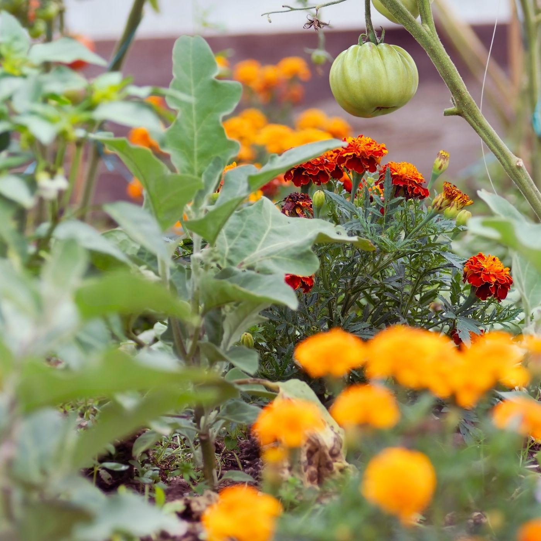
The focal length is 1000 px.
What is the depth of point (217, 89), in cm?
80.7
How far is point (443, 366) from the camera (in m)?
0.609
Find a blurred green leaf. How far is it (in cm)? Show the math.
Location: (203, 109)
Edge pixels: (197, 36), (200, 176)
Size in the image = sqrt((200 - 197)**2 + (176 - 36)**2) = 140 px
Physical size ~ 11.3 cm
Depth = focal length * physical size / size in the image = 1000 * 11.3 / 140 = 80.7 cm
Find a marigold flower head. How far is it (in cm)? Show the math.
Location: (400, 482)
Edge pixels: (368, 463), (430, 500)
Size in the image = sqrt((430 - 368)**2 + (500 - 463)**2) = 72 px
Physical size ~ 4.0 cm
Depth = focal length * physical size / size in the image = 1000 * 4.0 / 72 = 55.6 cm
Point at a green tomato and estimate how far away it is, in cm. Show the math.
Location: (373, 79)
Edge pixels: (330, 84), (417, 74)
Size in the image = sqrt((417 - 330)**2 + (84 - 74)**2) = 88 px
Physical size ~ 8.2 cm
Depth = focal length * physical size / size in the image = 1000 * 8.2 / 88 = 93.2 cm
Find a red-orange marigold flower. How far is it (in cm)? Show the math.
Location: (315, 171)
Edge pixels: (284, 178), (336, 165)
Size in the image = sqrt((336 - 284)**2 + (178 - 165)**2) = 54 px
Physical size ~ 5.1 cm
Depth = focal length * physical size / size in the image = 1000 * 5.1 / 54 = 94.4 cm
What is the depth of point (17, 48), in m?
0.743
